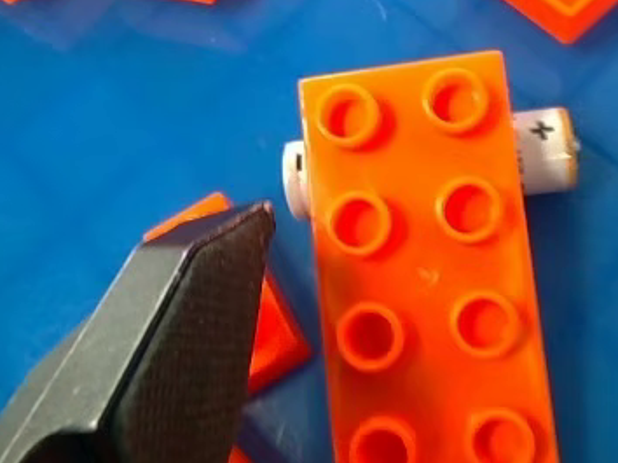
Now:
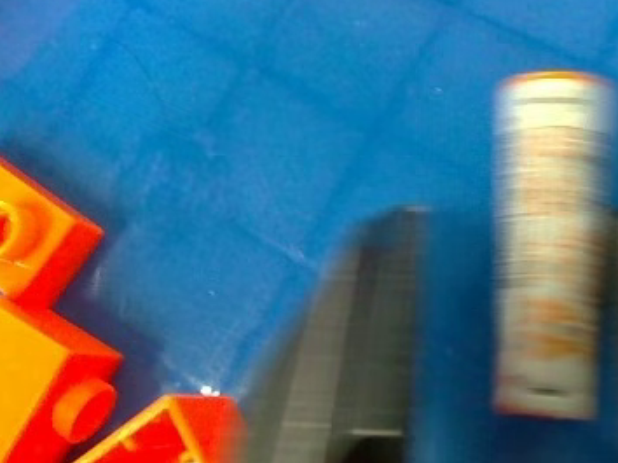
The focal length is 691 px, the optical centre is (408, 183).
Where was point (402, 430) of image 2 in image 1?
on the gripper
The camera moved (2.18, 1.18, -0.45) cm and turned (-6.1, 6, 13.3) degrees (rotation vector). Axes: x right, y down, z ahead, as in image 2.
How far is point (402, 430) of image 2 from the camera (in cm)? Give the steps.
Same point in image 1: it moves with the camera, so can't triangulate
Depth ≈ 6.2 cm
